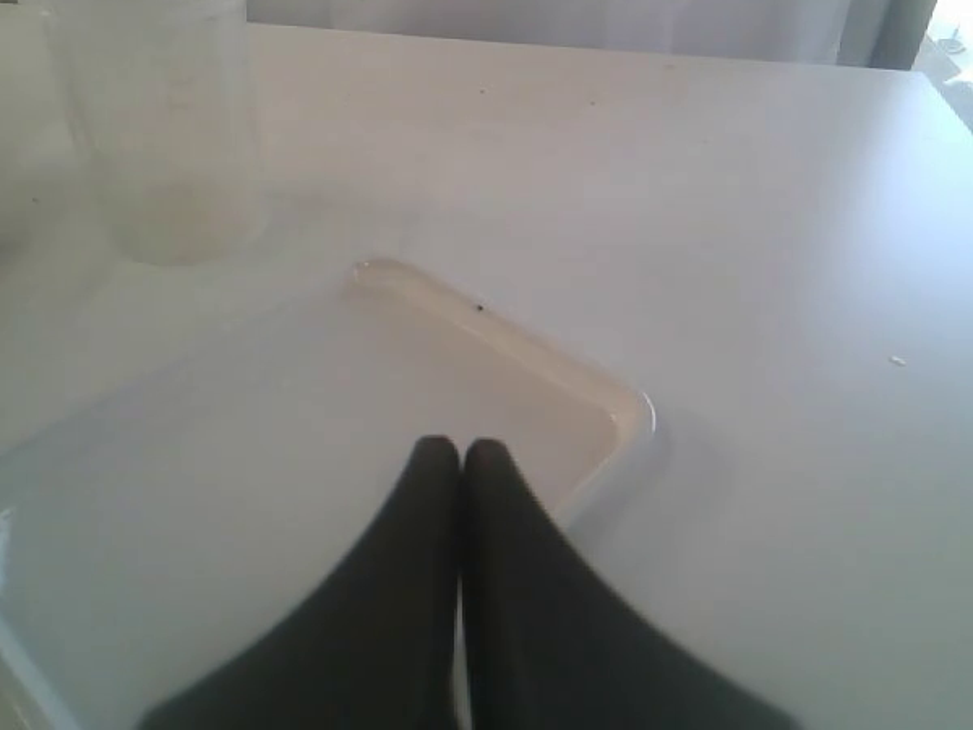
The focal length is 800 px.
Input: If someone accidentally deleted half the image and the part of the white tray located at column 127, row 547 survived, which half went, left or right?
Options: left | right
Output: right
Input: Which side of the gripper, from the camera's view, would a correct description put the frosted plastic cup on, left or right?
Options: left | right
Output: left
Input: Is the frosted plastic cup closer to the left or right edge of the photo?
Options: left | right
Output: left
